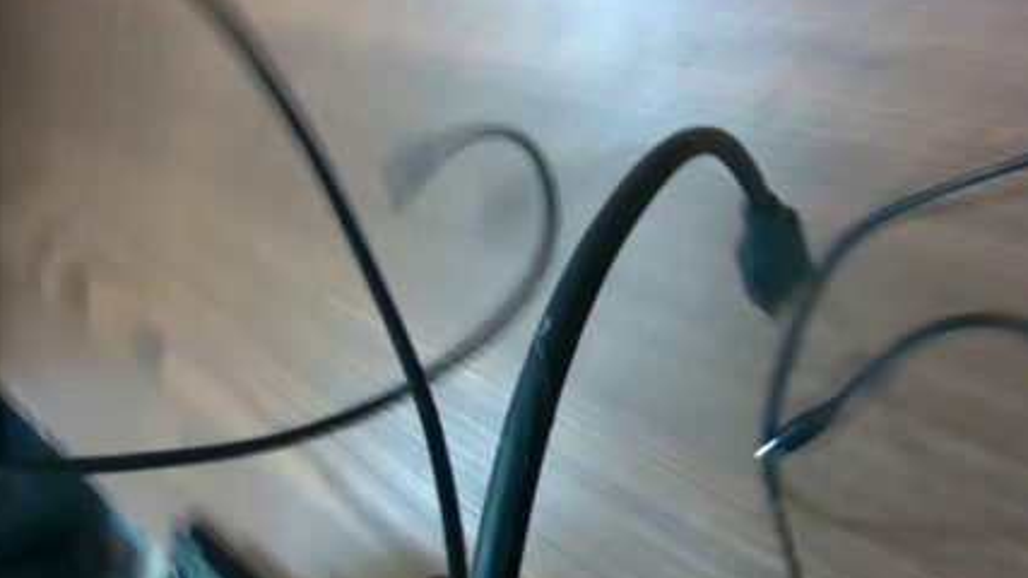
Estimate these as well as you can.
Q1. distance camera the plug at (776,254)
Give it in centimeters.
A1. 28.3

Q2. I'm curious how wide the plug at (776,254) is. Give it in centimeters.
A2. 2.3

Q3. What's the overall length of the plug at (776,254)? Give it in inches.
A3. 1.5

